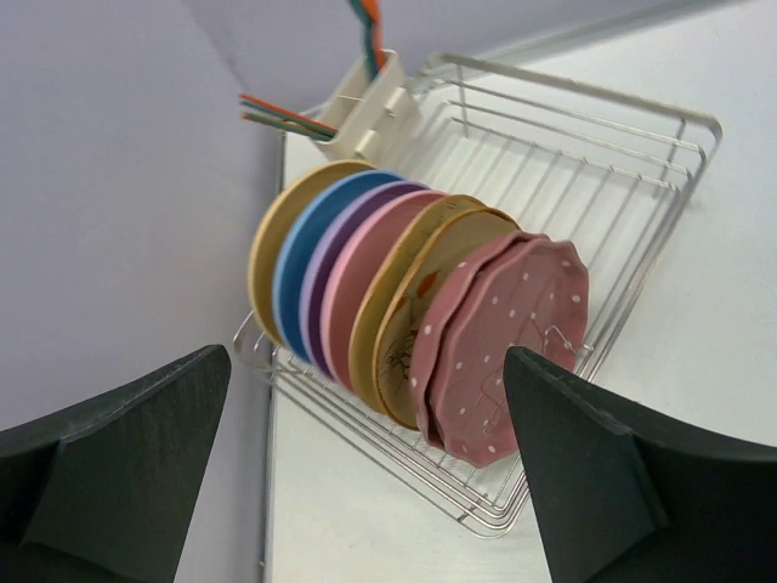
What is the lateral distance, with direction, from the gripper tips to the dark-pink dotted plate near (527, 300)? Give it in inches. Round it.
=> 5 inches right
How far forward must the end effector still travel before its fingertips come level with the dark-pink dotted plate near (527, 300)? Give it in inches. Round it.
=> ~6 inches
